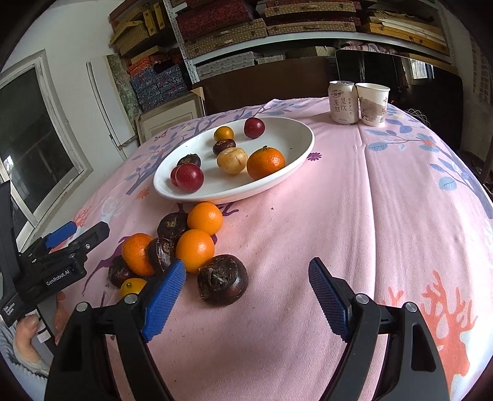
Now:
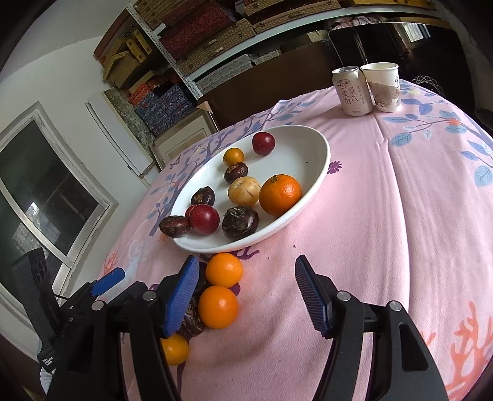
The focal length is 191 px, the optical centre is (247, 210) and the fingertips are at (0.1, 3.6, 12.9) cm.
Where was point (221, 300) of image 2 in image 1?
[200, 244]
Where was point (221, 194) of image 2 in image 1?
[207, 163]
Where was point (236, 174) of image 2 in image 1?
[224, 147]
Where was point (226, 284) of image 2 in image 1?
[206, 230]
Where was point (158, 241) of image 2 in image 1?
[135, 199]
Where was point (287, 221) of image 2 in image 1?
[269, 184]
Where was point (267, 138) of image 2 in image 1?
[259, 124]
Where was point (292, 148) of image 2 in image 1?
[280, 135]
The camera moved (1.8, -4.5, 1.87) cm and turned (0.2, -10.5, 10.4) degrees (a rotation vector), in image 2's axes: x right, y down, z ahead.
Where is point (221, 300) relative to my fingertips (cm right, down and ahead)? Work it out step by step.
In image 1: (200, 244)
Lens distortion: too large to triangulate
Depth ≈ 14.9 cm
Right of the camera ≈ -2.3 cm
Down from the camera ≈ 7.7 cm
From the fingertips = (right, down, depth) - fingertips = (-2.3, 7.7, 14.9) - (0.1, 3.6, 12.9) = (-2.4, 4.1, 2.0) cm
Between the fingers? no
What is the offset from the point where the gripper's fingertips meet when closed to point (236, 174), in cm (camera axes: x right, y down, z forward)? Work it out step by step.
In image 1: (224, 147)
Lens distortion: too large to triangulate
Depth ≈ 29.5 cm
Right of the camera = (x - centre x) × depth / focal length = (236 - 247) × 29.5 / 191 = -1.7 cm
Down from the camera = (y - centre y) × depth / focal length = (174 - 210) × 29.5 / 191 = -5.6 cm
From the fingertips = (right, down, depth) - fingertips = (-1.7, -5.6, 29.5) - (0.1, 3.6, 12.9) = (-1.8, -9.2, 16.6) cm
Between the fingers? no
